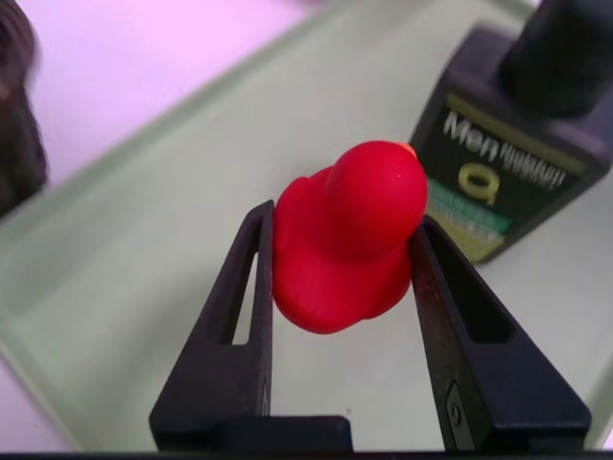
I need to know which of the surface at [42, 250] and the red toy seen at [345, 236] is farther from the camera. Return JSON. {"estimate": "surface at [42, 250]"}
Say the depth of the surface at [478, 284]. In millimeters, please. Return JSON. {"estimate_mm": 88}
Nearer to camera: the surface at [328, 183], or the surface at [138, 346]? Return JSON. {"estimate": "surface at [328, 183]"}
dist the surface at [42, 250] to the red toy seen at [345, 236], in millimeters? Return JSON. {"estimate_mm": 175}
